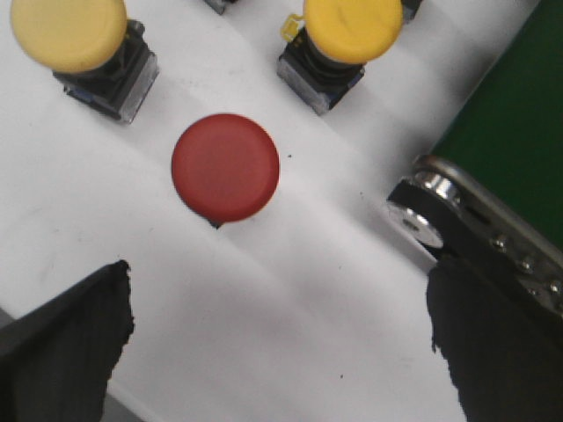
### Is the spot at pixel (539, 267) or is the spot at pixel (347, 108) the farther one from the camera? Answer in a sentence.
I'd go with the spot at pixel (347, 108).

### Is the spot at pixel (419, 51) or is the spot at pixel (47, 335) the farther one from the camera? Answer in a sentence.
I'd go with the spot at pixel (419, 51).

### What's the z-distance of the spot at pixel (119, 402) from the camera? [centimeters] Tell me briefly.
Maybe 21.0 cm.

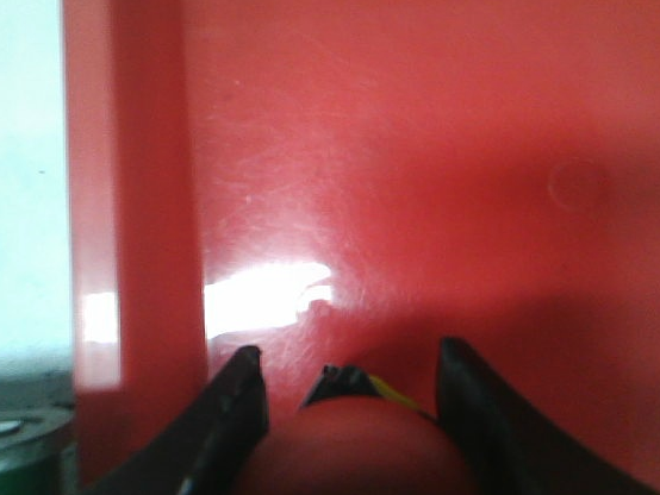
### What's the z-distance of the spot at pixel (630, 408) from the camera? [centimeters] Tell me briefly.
Maybe 16.4 cm.

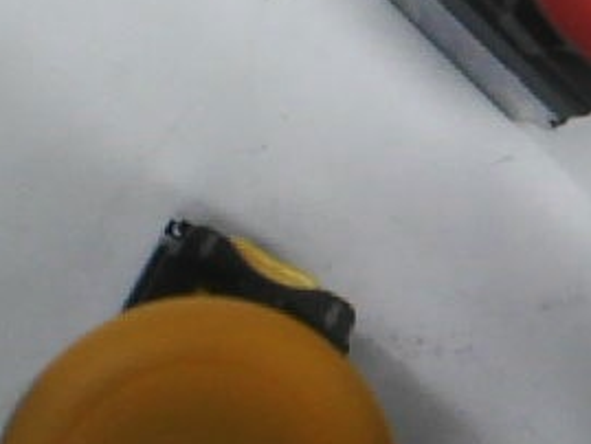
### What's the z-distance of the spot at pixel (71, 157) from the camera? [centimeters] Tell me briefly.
Maybe 17.4 cm.

